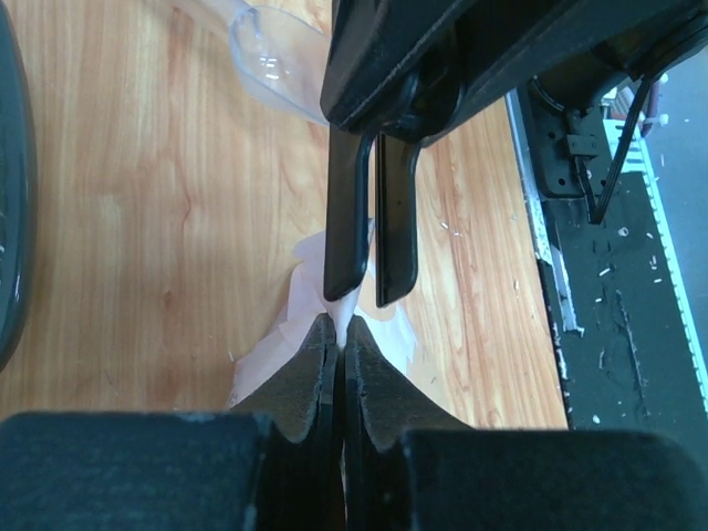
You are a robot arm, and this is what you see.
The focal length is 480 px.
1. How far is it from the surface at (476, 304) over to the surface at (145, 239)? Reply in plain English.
About 224mm, straight-line.
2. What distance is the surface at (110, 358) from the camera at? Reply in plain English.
Depth: 267mm.
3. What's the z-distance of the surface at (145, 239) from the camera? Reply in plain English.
Around 290mm.
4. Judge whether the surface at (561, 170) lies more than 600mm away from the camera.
No.
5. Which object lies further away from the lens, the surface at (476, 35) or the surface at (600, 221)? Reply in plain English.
The more distant is the surface at (600, 221).
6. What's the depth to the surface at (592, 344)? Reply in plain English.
Looks like 354mm.
